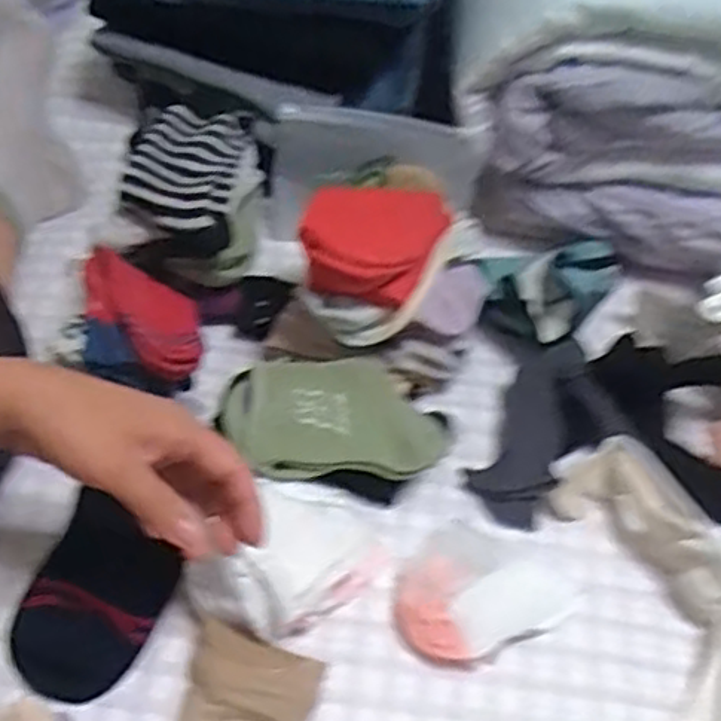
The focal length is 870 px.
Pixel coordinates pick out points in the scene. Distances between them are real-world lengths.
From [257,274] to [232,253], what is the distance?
0.079 metres

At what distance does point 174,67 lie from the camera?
30.49 inches

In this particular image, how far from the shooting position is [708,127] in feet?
2.347

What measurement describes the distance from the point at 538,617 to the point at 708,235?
14.27 inches

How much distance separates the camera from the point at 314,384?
602 millimetres

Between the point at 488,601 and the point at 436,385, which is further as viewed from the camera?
the point at 436,385

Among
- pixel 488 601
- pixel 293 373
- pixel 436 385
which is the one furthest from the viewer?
pixel 436 385

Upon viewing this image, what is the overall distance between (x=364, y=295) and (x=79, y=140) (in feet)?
1.342

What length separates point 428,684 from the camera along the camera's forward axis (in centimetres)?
53.8

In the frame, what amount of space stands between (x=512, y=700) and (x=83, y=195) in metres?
0.577

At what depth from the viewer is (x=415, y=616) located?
53.7 centimetres

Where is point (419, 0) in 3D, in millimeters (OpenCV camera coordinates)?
(45, -299, 757)

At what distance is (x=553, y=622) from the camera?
1.866ft

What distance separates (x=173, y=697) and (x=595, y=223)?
0.507m

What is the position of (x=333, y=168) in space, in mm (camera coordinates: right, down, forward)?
(-26, -159, 736)

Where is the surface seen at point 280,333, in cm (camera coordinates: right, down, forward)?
(-6.3, -2.0, 66.4)

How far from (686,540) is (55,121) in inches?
25.91

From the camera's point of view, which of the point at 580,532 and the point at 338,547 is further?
the point at 580,532

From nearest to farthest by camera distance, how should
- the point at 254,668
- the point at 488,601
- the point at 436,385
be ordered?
the point at 254,668 < the point at 488,601 < the point at 436,385

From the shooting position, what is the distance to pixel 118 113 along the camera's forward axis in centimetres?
83.5

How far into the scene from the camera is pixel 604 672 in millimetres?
557

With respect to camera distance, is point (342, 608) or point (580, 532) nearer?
point (342, 608)

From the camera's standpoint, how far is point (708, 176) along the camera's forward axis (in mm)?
740
